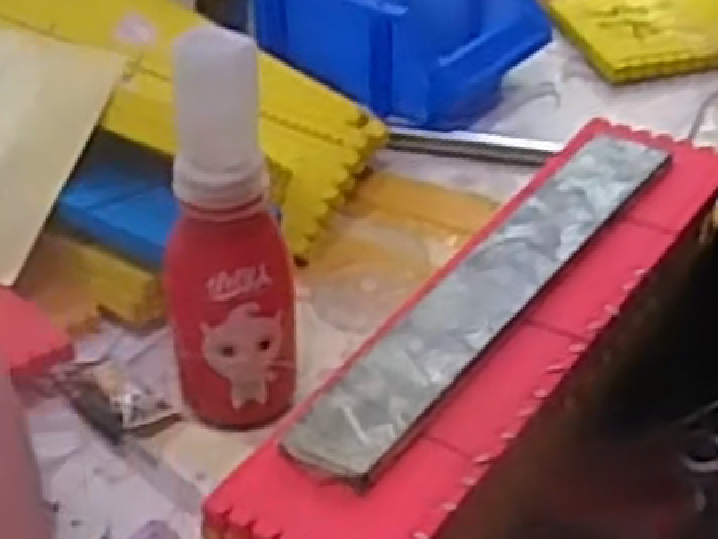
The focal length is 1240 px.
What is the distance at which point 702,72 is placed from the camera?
872 mm

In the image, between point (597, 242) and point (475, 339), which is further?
point (597, 242)

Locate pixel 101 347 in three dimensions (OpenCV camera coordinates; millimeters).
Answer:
(-134, 41, 637)

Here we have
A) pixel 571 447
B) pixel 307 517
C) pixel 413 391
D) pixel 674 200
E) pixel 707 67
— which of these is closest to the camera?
pixel 307 517

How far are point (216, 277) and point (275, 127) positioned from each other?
19.4cm

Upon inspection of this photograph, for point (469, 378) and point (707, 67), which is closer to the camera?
point (469, 378)

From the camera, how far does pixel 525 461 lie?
0.517m

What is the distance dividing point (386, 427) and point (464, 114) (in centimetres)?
37.5

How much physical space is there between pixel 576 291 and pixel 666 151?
0.460 feet

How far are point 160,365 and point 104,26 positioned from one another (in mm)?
318

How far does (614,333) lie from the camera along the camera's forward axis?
1.860 ft

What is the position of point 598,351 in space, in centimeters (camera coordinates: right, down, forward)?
(10.5, 3.6, 56.0)

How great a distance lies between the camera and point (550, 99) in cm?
84.7

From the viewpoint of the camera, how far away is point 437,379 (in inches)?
20.02

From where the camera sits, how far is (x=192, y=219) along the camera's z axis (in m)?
0.540

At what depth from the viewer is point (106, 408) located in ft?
1.923

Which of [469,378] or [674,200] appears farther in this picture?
[674,200]

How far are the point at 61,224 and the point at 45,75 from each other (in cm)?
11.8

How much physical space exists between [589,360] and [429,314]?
2.85 inches

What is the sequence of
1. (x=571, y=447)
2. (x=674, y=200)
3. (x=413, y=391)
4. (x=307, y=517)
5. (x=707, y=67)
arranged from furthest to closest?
(x=707, y=67) → (x=674, y=200) → (x=571, y=447) → (x=413, y=391) → (x=307, y=517)

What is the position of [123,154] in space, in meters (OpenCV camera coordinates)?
(-0.127, -0.063, 0.669)

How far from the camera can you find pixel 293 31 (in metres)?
0.861

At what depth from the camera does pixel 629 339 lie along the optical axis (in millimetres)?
580
